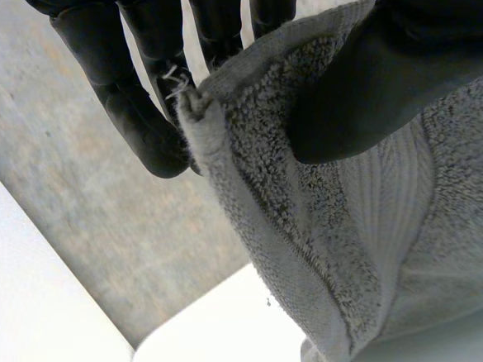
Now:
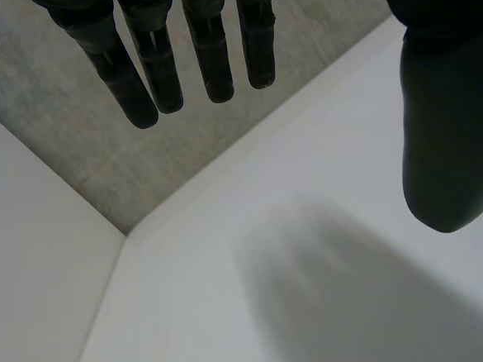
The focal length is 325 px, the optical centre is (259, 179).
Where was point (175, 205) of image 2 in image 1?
[189, 325]
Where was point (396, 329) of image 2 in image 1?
out of view
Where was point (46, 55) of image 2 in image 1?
[96, 182]
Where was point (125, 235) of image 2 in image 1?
[134, 348]
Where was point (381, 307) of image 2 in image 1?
out of view
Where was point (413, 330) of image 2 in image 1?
out of view
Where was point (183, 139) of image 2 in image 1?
[201, 258]
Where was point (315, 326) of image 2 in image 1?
out of view
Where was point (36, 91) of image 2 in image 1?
[81, 210]
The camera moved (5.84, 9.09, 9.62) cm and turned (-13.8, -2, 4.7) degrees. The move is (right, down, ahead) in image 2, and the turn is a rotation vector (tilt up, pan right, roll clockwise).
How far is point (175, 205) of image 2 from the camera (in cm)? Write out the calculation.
Same point in image 1: (189, 325)
Lens distortion: small
Corrected for the turn = (189, 325) rotated by (13.8, 2, -4.7) degrees = (214, 242)
Shift in x = 214 − 175 = 39 px
Pixels from centre = 214 − 259 = -45 px
Depth = (focal length × move right − pixels from centre × move ahead) ÷ shift = (325 × 5.84 − (-45) × 9.62) ÷ 39 = (1898 − (-432.9)) ÷ 39 = 2330.9 ÷ 39 = 59.8 cm
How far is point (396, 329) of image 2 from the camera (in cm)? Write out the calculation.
Same point in image 1: out of view, so can't triangulate
Depth by eye ≈ 17.1 cm
